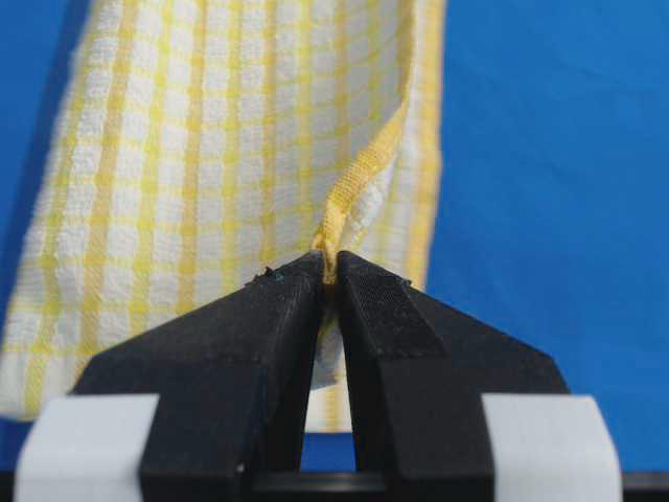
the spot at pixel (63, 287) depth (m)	0.203
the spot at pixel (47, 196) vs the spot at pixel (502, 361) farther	spot at pixel (47, 196)
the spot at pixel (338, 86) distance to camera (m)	0.239
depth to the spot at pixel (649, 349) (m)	0.257
